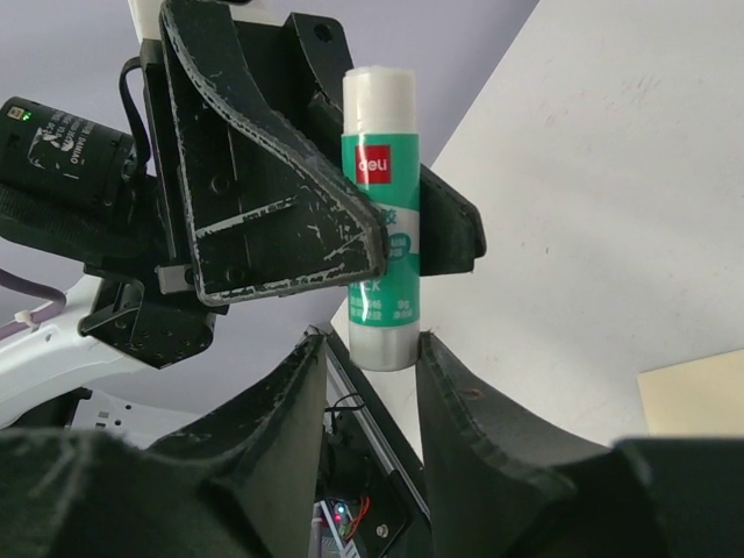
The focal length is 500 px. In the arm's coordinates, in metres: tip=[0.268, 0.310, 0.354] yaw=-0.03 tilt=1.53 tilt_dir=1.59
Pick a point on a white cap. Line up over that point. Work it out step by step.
White cap: pixel (379, 87)
Going straight down, the gripper lands at: (370, 343)
Gap right in the picture ≈ 0.050 m
Gap up in the picture ≈ 0.029 m
Picture right, in the arm's axes = (cos(yaw), sin(yaw)) = (cos(-0.03), sin(-0.03)) = (1.000, -0.030)
Picture up, in the arm's axes = (-sin(yaw), cos(yaw)) = (0.030, 1.000)
Move = gap right * picture right + gap up * picture up = 0.050 * (1.000, -0.030) + 0.029 * (0.030, 1.000) = (0.051, 0.028) m
Target = tip + move = (0.268, 0.310) + (0.051, 0.028) = (0.319, 0.338) m
Length of the move = sqrt(0.051^2 + 0.028^2) = 0.058 m
Already lined up (within 0.02 m)? 0.058 >= 0.02, so no
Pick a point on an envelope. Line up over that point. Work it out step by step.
Envelope: pixel (742, 392)
Going straight down, the gripper lands at: (370, 343)
Gap right in the picture ≈ 0.025 m
Gap up in the picture ≈ 0.074 m, after correcting for the viewing angle (in raw pixels, the point is below the landing spot)
Picture right, in the arm's axes = (cos(yaw), sin(yaw)) = (cos(-0.03), sin(-0.03)) = (1.000, -0.030)
Picture up, in the arm's axes = (-sin(yaw), cos(yaw)) = (0.030, 1.000)
Move = gap right * picture right + gap up * picture up = 0.025 * (1.000, -0.030) + 0.074 * (0.030, 1.000) = (0.027, 0.073) m
Target = tip + move = (0.268, 0.310) + (0.027, 0.073) = (0.295, 0.383) m
Length of the move = sqrt(0.027^2 + 0.073^2) = 0.078 m
Already lined up (within 0.02 m)? 0.078 >= 0.02, so no
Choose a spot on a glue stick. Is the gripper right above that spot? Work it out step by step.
Glue stick: pixel (379, 142)
Going straight down, the gripper lands at: (370, 343)
Gap right in the picture ≈ 0.044 m
Gap up in the picture ≈ 0.019 m
Picture right, in the arm's axes = (cos(yaw), sin(yaw)) = (cos(-0.03), sin(-0.03)) = (1.000, -0.030)
Picture up, in the arm's axes = (-sin(yaw), cos(yaw)) = (0.030, 1.000)
Move = gap right * picture right + gap up * picture up = 0.044 * (1.000, -0.030) + 0.019 * (0.030, 1.000) = (0.045, 0.018) m
Target = tip + move = (0.268, 0.310) + (0.045, 0.018) = (0.313, 0.328) m
Length of the move = sqrt(0.045^2 + 0.018^2) = 0.048 m
Lined up (within 0.02 m)? 0.048 >= 0.02, so no
